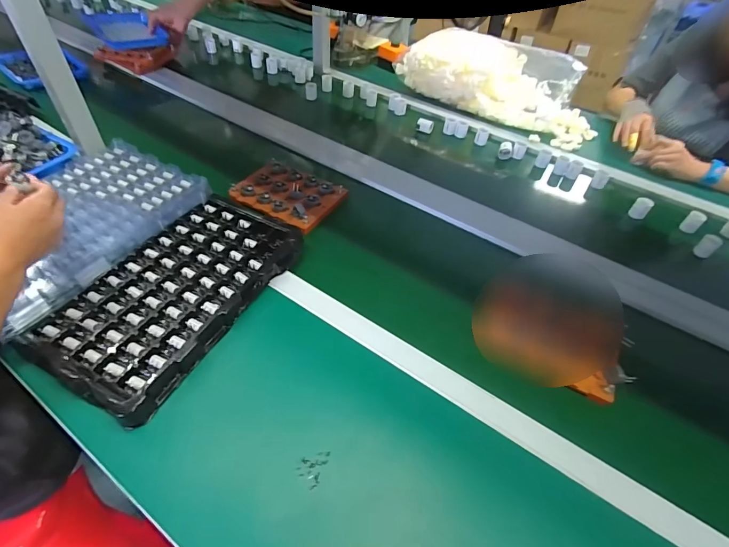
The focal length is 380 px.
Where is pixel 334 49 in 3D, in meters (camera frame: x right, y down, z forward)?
(-0.092, -0.686, 1.178)

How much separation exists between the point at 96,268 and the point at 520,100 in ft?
3.521

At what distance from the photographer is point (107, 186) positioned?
646 millimetres

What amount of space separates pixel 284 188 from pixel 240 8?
1.136 metres

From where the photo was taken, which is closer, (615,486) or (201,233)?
(615,486)

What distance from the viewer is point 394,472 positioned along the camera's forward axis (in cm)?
46.1

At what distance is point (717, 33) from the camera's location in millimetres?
870

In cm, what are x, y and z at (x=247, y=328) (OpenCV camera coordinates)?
(-16.5, 7.8, 54.2)

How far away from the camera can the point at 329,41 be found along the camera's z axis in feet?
3.628

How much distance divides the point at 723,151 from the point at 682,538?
3.076ft

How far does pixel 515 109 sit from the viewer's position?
1044mm

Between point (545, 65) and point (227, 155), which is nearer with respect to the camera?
point (545, 65)

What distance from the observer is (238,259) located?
0.598m

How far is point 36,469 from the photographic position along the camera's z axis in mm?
516

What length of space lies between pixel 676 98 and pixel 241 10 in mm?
1464

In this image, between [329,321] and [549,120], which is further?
[549,120]

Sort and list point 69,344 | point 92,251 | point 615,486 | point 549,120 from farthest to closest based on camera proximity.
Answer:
point 549,120
point 92,251
point 69,344
point 615,486

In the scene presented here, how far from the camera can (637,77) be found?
1076 millimetres

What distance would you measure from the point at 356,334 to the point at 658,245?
894 millimetres

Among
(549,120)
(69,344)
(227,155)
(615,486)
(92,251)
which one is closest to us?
(615,486)

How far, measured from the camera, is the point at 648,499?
425mm

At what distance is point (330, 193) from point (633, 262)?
0.922 m

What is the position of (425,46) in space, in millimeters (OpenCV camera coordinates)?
(157, -585, 990)
